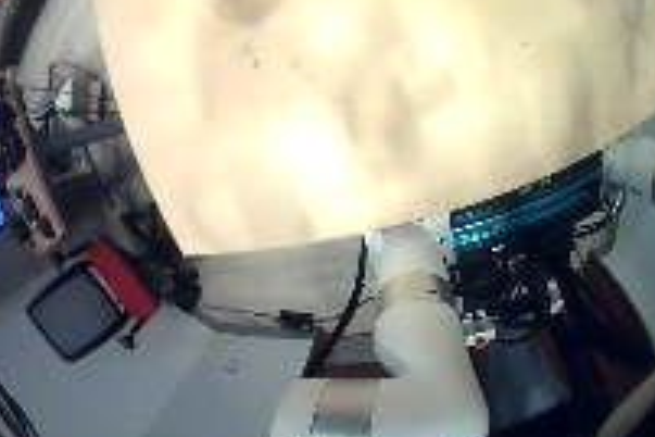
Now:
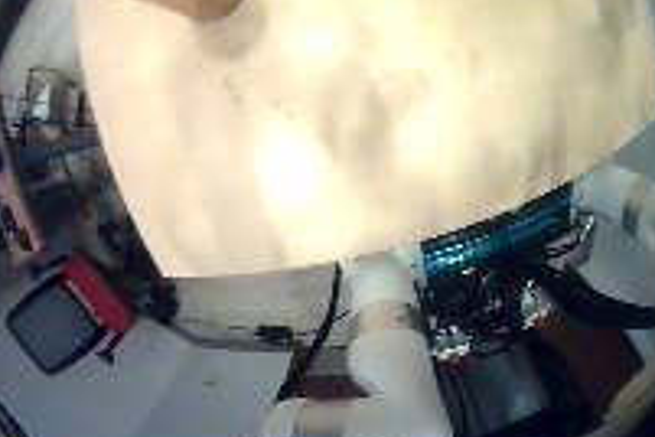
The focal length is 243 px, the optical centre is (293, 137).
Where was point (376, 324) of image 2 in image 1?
[403, 298]
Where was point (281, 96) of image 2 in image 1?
[304, 61]
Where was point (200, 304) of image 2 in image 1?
[223, 291]
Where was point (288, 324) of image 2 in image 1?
[311, 311]
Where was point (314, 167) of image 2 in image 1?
[339, 134]
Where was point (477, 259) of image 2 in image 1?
[506, 234]
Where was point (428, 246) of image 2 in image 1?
[457, 218]
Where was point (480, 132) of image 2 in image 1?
[508, 96]
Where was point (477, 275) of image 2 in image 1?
[504, 256]
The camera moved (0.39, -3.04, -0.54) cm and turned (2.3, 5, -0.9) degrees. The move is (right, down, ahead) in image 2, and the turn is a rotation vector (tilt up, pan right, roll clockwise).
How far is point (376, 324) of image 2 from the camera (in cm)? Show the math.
In image 1: (403, 298)
Lens distortion: too large to triangulate
Estimated depth ~ 22.9 cm
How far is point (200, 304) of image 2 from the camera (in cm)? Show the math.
In image 1: (223, 291)
Lens distortion: too large to triangulate
Estimated depth ~ 138.6 cm
